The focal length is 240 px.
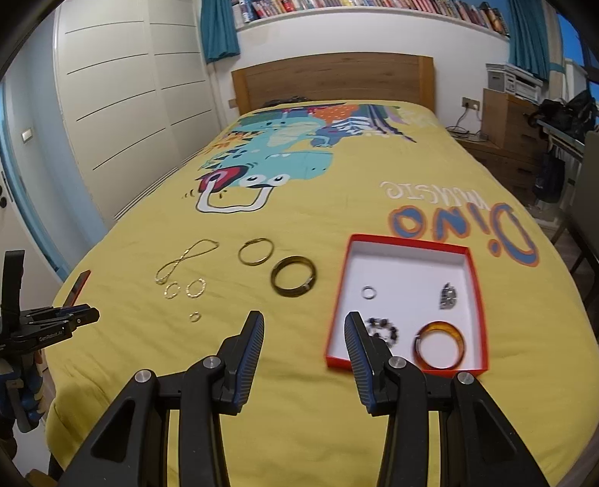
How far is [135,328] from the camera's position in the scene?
0.338 m

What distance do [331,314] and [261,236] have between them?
0.226 meters

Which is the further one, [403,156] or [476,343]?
[403,156]

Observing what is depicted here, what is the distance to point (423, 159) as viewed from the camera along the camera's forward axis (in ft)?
2.307

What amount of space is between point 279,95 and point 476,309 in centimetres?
189.5

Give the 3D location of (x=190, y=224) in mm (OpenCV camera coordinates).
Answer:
(-281, -52, 563)

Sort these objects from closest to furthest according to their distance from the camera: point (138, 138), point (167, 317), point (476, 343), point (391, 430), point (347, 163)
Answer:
1. point (391, 430)
2. point (476, 343)
3. point (167, 317)
4. point (347, 163)
5. point (138, 138)

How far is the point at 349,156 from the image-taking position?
2.485 ft

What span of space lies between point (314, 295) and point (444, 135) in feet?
3.806

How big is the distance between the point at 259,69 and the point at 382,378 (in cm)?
205.3

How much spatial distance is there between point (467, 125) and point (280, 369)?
208.2 cm

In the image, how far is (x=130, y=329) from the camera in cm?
33.8

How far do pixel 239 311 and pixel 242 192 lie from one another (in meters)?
0.387

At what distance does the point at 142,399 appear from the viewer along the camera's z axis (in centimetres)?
5.0

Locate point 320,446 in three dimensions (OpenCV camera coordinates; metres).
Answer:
(0.021, 0.208, 0.176)

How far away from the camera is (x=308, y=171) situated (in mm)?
687

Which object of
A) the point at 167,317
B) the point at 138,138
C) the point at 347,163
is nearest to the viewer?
the point at 167,317

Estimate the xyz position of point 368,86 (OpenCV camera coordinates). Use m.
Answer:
(0.493, -1.156, 1.396)

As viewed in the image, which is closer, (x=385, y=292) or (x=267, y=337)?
(x=267, y=337)

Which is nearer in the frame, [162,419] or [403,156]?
[162,419]

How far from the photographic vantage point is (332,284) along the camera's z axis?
34.9 centimetres

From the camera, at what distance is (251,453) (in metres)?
0.175

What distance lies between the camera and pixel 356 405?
8.19 inches
